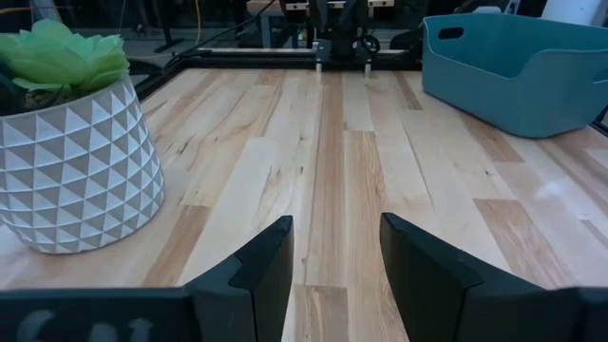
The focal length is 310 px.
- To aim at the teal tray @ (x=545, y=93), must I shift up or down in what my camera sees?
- Up.
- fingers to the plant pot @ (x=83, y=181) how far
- 8.7 inches.
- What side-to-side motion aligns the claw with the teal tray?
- Right: 11.2 inches.
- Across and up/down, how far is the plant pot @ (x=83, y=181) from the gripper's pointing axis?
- Left: 7.2 inches, down: 1.2 inches.
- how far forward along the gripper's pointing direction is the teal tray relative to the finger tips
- 11.5 inches.
